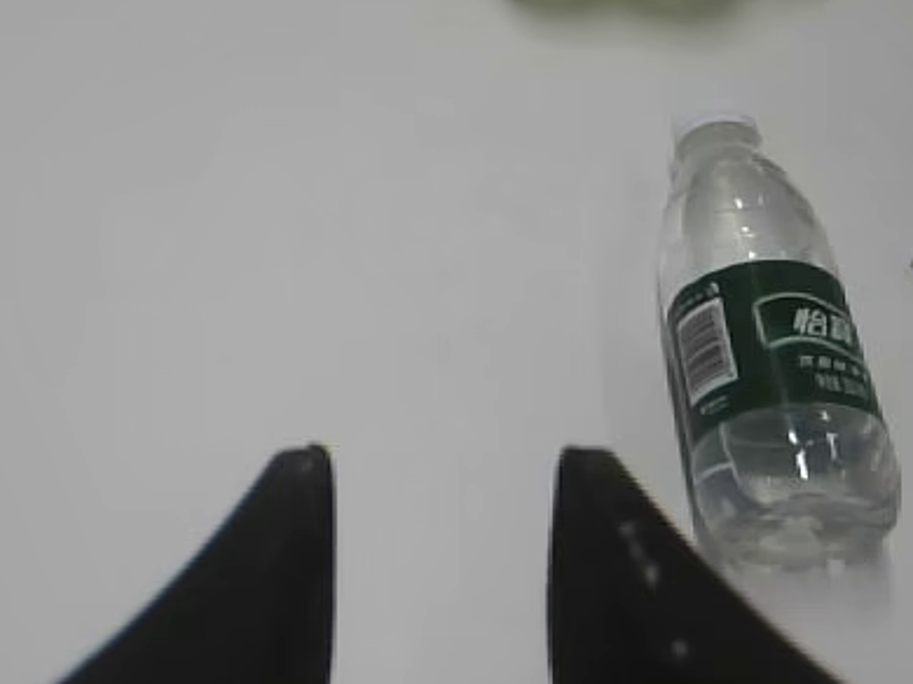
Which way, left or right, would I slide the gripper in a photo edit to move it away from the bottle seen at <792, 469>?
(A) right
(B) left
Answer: (B) left
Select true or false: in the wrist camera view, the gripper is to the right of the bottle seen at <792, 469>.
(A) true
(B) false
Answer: (B) false
